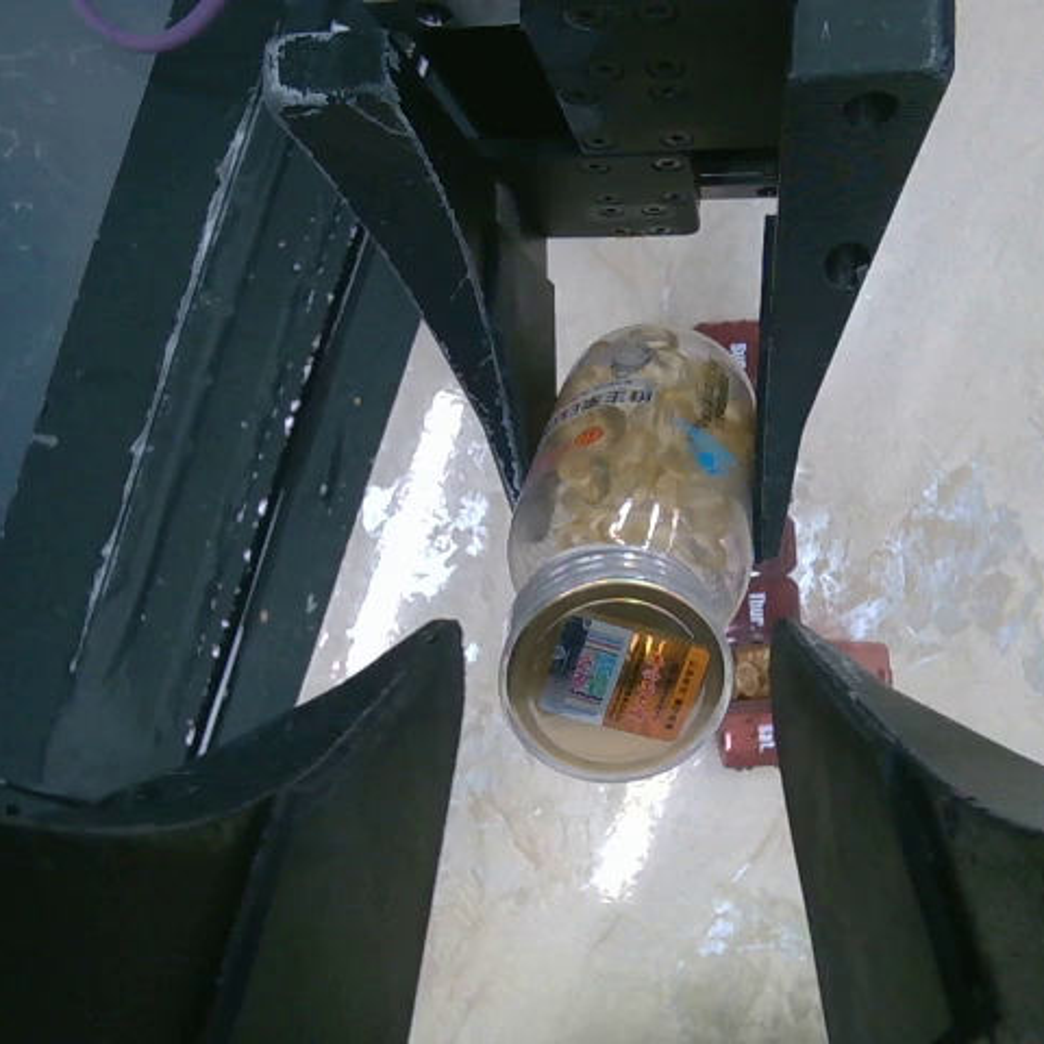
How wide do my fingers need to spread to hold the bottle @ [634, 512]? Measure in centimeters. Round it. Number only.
5

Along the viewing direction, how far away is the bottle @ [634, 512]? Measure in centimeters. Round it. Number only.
16

